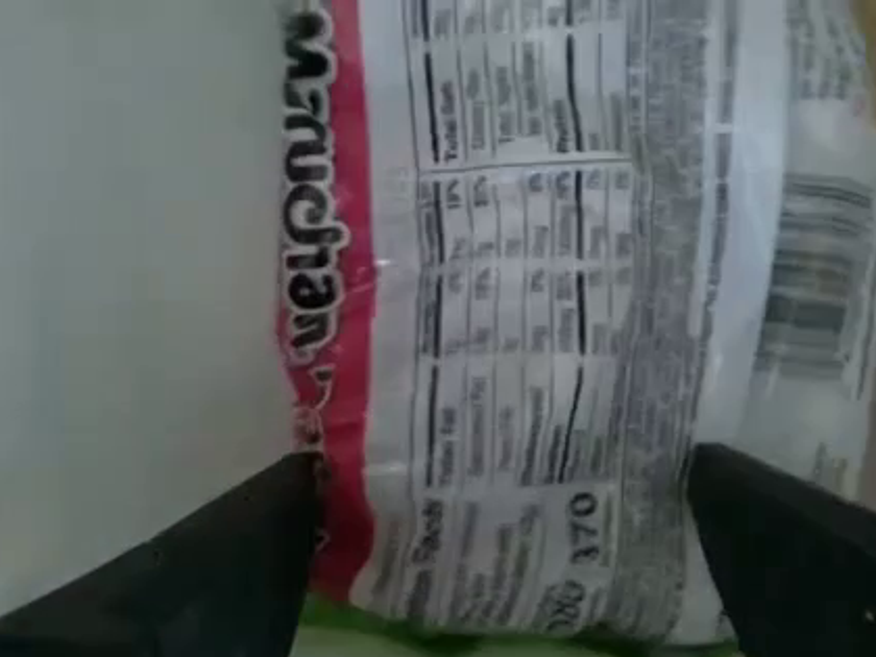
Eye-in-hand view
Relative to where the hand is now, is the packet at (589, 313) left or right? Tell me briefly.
For the packet at (589, 313), it's right.

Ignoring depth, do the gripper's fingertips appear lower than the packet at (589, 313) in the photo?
Yes.

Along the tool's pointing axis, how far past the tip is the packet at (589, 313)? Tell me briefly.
It's 0.5 centimeters.

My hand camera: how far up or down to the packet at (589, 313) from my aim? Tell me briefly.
2.8 centimeters up relative to the gripper axis.

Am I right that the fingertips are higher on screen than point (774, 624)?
Yes.

